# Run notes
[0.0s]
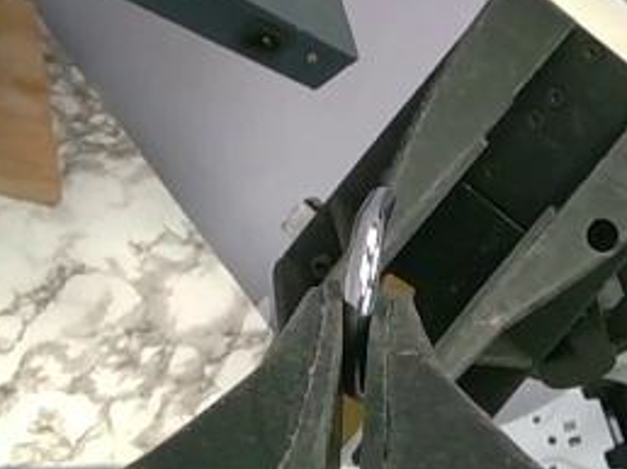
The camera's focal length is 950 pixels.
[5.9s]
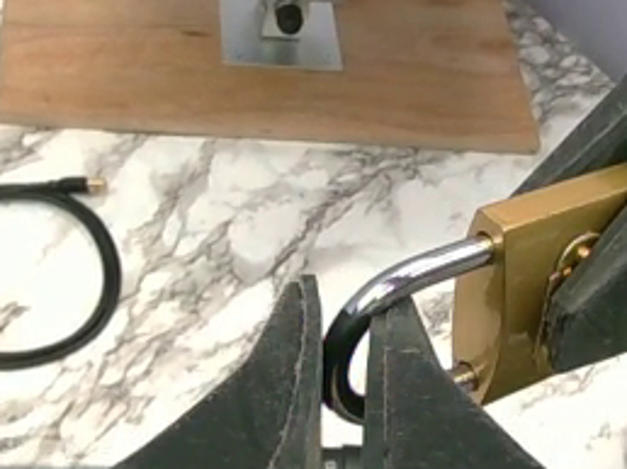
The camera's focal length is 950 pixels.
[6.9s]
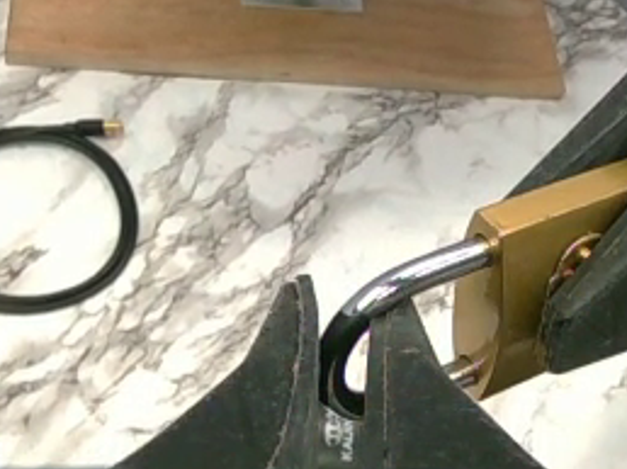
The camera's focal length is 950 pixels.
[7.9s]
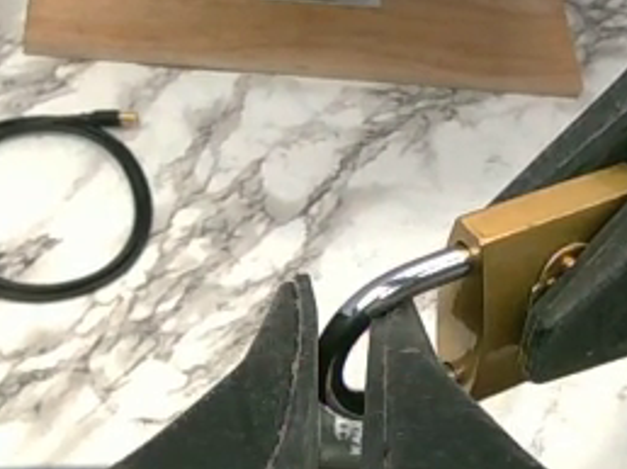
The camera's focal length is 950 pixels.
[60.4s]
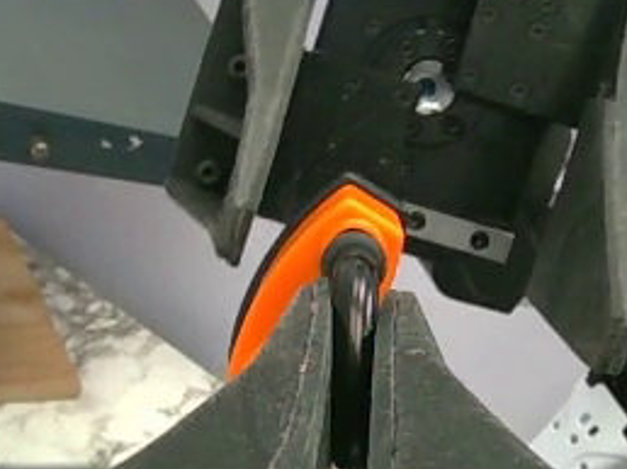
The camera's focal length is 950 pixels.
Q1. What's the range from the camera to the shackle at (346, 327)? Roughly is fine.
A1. 0.13 m.

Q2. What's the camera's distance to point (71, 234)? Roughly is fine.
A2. 1.00 m.

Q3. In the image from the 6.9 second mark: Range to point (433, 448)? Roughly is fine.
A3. 0.09 m.

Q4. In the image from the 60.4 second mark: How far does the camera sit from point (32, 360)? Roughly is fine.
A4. 0.84 m.

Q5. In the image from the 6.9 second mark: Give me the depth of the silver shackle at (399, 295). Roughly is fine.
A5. 0.13 m.

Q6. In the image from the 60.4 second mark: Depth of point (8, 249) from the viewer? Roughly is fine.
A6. 0.94 m.

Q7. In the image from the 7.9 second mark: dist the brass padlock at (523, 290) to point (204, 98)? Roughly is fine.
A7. 0.59 m.

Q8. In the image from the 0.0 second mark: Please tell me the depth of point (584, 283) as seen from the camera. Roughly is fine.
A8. 0.24 m.

